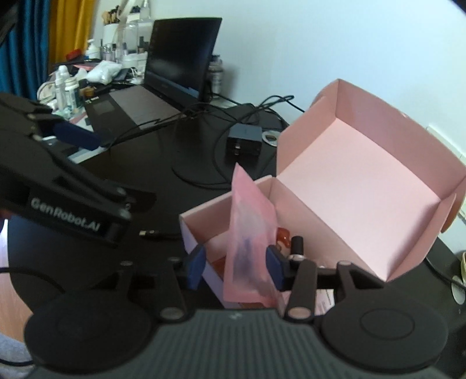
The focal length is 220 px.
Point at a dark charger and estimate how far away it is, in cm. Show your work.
Position in the image: (245, 138)
Edge pixels: (227, 138), (261, 142)
Size in pixels = sqrt((261 - 227)^2 + (142 - 138)^2) = 34 px
Real size ≈ 5.6 cm
Distance = focal length * real size / size in pixels = 220 * 5.6 / 34 = 36.2 cm
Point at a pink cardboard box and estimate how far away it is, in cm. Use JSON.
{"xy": [369, 188], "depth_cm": 18.9}
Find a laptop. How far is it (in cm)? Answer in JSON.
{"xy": [182, 44], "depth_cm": 42.7}
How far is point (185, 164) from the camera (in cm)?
32.7
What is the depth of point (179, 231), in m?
0.244
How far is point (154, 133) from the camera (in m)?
0.383
